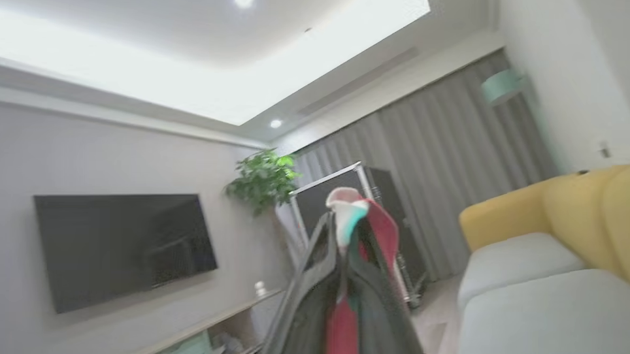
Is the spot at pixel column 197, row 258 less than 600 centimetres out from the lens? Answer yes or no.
Yes.

